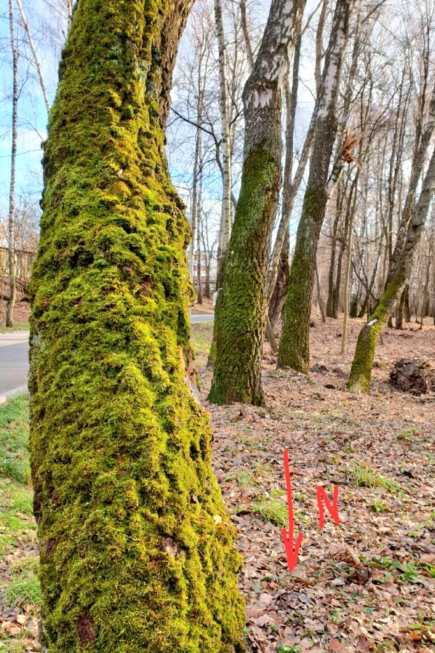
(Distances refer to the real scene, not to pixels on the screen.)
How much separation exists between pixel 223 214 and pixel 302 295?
2.95 m

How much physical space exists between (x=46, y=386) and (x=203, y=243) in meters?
34.5

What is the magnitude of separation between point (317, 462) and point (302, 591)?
2226 millimetres

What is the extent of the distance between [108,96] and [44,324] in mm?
1017

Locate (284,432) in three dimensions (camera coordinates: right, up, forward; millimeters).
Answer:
(945, -1491, 5863)

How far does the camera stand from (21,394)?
21.9 feet

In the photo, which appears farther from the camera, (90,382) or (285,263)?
(285,263)

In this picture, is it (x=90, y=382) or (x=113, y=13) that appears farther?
(x=113, y=13)

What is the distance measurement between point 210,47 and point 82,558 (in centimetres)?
1736

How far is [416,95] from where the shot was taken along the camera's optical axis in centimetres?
1964

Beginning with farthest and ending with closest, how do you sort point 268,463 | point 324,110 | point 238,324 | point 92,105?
point 324,110 → point 238,324 → point 268,463 → point 92,105

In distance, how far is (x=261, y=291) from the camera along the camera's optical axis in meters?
6.60

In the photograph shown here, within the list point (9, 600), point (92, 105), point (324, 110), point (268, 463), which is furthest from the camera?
point (324, 110)

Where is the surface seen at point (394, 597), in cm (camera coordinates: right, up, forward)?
(114, -175, 269)

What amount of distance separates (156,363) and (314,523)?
287 centimetres

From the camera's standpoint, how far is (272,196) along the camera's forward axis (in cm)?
652

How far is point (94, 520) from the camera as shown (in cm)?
113

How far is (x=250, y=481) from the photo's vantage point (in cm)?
431

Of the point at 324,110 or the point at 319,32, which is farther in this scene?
the point at 319,32

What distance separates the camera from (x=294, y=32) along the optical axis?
261 inches

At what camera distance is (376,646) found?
7.29 ft

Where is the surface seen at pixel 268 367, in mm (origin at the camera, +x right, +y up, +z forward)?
(1288, -1045, 10609)

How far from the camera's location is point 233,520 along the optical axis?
11.9ft
